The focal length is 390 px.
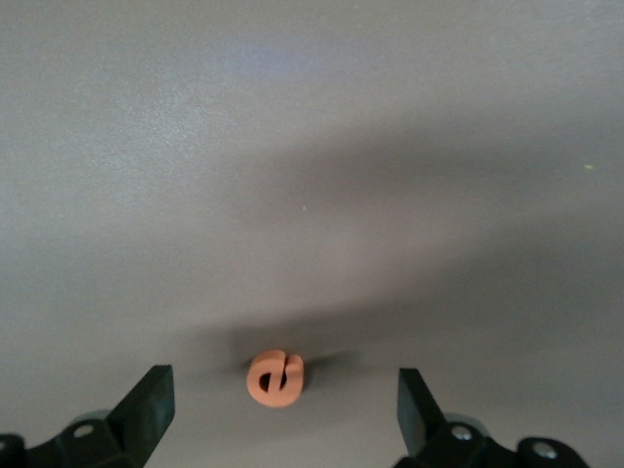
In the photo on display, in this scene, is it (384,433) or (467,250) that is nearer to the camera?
(467,250)

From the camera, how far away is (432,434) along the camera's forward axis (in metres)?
0.110

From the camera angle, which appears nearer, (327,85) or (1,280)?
(327,85)

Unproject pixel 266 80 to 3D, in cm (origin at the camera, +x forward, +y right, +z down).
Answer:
(15.3, -1.8, -6.1)

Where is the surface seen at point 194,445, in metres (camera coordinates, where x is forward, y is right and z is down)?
(0.193, -0.060, 0.107)

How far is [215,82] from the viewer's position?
154mm

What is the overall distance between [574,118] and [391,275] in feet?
0.315

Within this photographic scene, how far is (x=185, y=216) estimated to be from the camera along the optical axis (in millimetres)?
166

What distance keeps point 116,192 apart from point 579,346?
218 mm

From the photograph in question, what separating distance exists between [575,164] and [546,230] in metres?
0.029

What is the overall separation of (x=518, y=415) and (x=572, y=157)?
12.2 cm

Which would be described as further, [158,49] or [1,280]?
[1,280]

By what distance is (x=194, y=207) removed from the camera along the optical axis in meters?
0.165

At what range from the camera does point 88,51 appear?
15.4 centimetres

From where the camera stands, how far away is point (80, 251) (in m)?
0.172

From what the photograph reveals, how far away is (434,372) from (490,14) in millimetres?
152

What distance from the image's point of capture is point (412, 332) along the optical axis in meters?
0.174

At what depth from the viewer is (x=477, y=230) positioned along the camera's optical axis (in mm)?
162

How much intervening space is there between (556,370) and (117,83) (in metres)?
0.230

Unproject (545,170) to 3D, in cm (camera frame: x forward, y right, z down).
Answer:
(15.6, 9.5, -2.6)

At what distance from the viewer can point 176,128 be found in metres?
0.158
